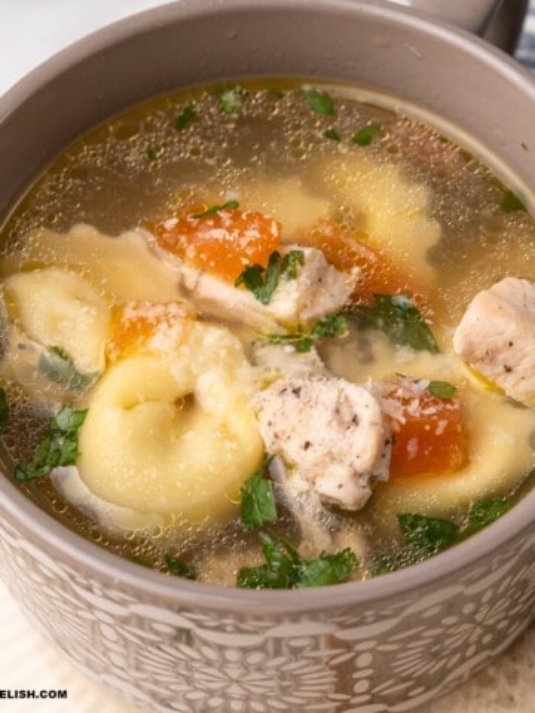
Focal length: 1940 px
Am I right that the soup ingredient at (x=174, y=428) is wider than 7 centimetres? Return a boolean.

false

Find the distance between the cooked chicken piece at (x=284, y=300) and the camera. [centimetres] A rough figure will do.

37 centimetres

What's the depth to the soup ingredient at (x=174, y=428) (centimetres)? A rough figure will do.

37 centimetres

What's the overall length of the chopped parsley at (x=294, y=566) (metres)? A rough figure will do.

0.02 metres

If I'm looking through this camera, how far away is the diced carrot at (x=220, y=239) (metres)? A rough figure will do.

0.38 metres

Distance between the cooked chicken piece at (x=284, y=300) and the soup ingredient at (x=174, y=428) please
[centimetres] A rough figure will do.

3 centimetres

